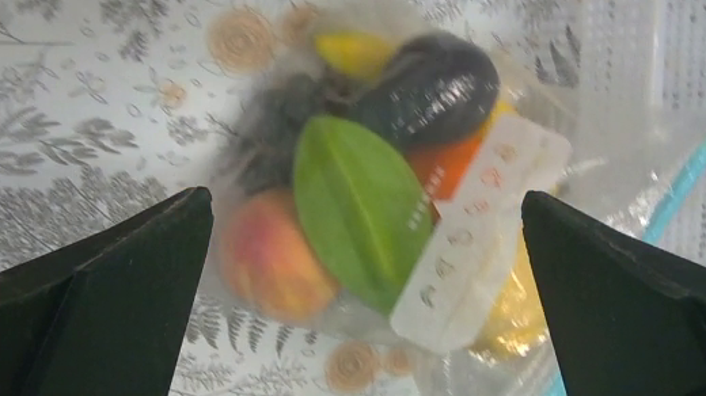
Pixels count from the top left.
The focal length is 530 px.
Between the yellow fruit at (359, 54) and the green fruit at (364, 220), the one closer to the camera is the green fruit.
